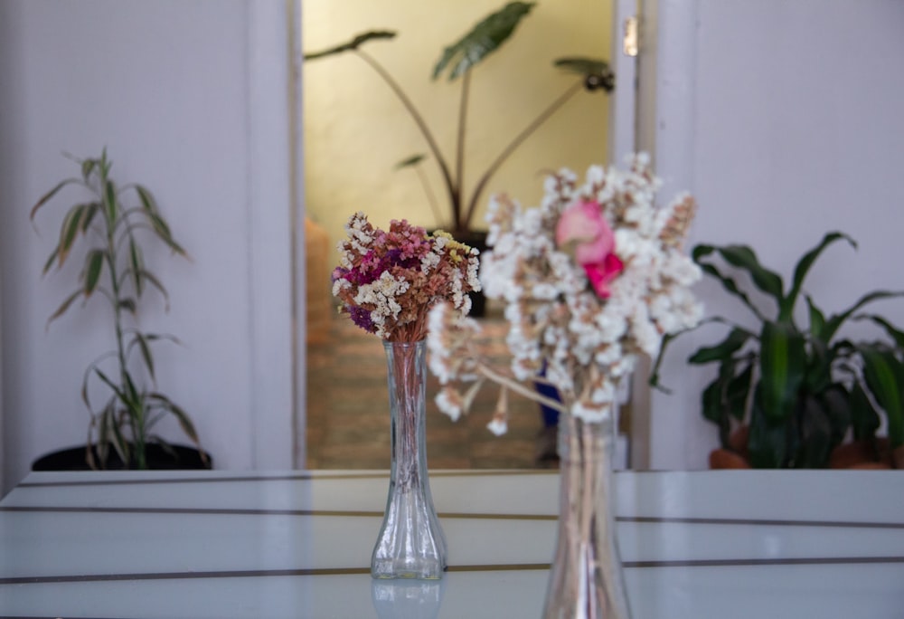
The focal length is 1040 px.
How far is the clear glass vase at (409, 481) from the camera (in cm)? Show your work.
Edge pixels: (418, 340), (409, 578)
Physical span: about 26.4 cm
Apparent span = sqrt((418 - 409)^2 + (578 - 340)^2) = 238 px
Depth = focal length * physical span / apparent span = 1040 * 26.4 / 238 = 115.4 cm
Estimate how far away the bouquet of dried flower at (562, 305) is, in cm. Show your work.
Edge pixels: (591, 166), (591, 424)
Physical span: about 19.3 cm
Apparent span = 424 - 166 = 258 px
Depth = focal length * physical span / apparent span = 1040 * 19.3 / 258 = 77.8 cm
